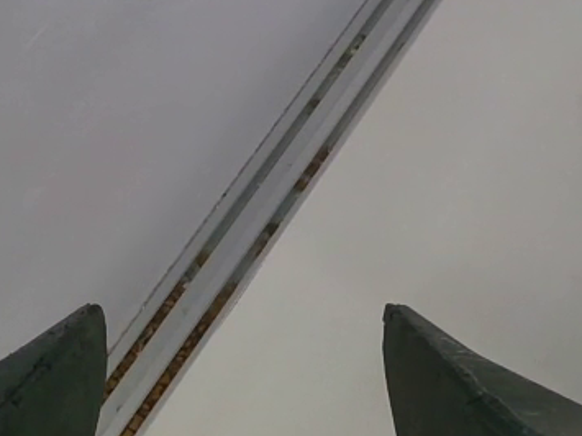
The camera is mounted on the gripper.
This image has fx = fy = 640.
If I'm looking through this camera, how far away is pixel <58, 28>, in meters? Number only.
0.256

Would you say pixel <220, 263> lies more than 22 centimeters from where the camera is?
Yes.

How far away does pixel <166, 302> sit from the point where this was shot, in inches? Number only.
18.1

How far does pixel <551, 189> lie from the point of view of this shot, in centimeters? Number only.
42.6

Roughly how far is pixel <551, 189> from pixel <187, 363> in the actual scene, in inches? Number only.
10.3

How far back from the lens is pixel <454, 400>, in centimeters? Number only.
9.7

